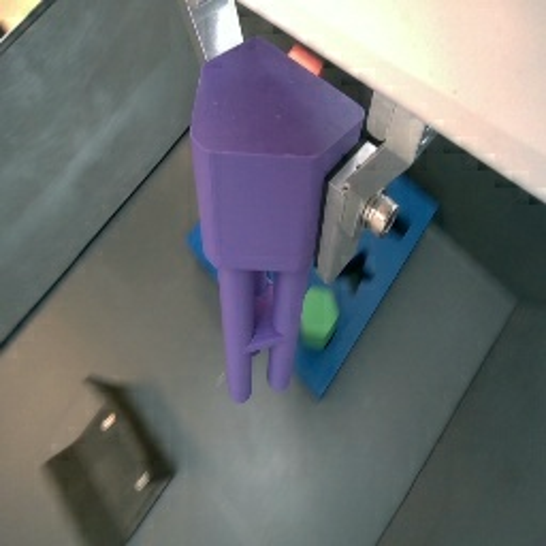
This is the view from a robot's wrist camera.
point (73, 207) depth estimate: 49.3cm.
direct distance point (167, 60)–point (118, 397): 38.1cm.
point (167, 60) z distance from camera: 51.5cm.
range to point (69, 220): 49.3cm.
